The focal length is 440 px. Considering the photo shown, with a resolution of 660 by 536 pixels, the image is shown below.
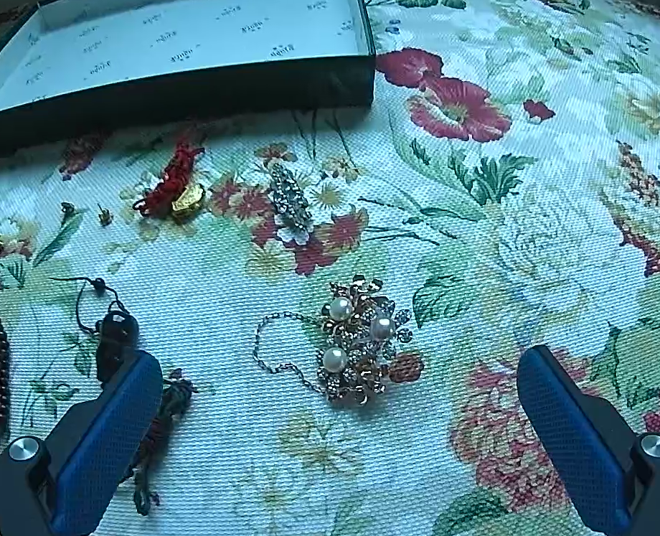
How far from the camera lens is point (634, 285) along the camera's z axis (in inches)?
6.97

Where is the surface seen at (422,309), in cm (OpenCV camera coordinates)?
(3.8, 1.8, 18.0)

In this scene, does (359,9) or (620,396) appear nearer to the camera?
(620,396)

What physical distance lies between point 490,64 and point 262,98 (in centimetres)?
16.2

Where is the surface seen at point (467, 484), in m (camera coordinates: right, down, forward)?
(0.049, 0.080, 0.142)

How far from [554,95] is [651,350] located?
0.591 ft

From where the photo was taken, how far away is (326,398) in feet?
0.533

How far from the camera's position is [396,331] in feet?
0.511

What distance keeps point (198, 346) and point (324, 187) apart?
98 mm

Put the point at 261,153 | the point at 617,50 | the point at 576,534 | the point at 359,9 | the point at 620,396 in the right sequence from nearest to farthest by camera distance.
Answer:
1. the point at 576,534
2. the point at 620,396
3. the point at 261,153
4. the point at 359,9
5. the point at 617,50

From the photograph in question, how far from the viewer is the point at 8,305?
187 mm

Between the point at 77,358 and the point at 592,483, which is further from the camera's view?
the point at 77,358

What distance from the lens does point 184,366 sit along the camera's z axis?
17.1cm

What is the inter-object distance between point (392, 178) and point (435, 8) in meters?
0.206

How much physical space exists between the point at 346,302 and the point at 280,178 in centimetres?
7.8

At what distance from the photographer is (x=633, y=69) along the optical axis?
272 millimetres

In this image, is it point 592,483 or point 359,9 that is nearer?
point 592,483

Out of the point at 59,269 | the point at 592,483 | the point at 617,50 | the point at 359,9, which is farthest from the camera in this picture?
the point at 617,50

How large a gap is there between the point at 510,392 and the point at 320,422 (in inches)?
2.94

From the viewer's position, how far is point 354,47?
27.9cm

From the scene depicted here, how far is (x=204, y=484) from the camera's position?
0.146m

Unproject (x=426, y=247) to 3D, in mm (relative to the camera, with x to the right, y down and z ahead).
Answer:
(44, -9, 195)

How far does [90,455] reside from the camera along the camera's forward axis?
7.6 centimetres
